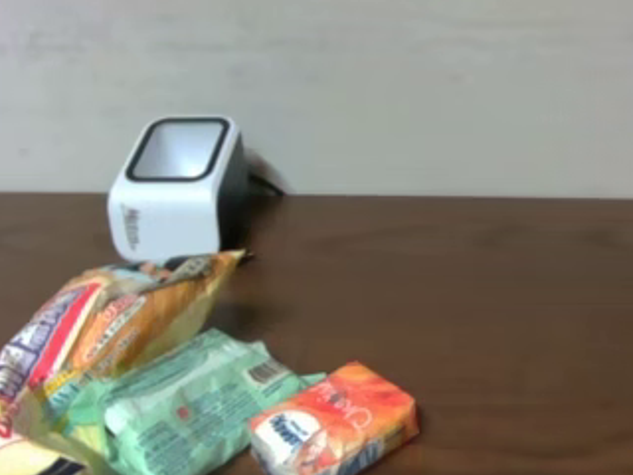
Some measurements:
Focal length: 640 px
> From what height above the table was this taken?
23.9 centimeters.
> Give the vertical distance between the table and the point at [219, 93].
9.6 centimeters.
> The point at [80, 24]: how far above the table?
15.8 centimeters.
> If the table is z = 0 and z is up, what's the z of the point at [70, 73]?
11.6 centimeters.
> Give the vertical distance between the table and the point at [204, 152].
7.2 centimeters.
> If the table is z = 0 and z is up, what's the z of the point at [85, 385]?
4.8 centimeters.
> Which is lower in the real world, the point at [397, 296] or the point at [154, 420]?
The point at [397, 296].
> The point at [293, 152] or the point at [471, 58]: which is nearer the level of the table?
The point at [293, 152].
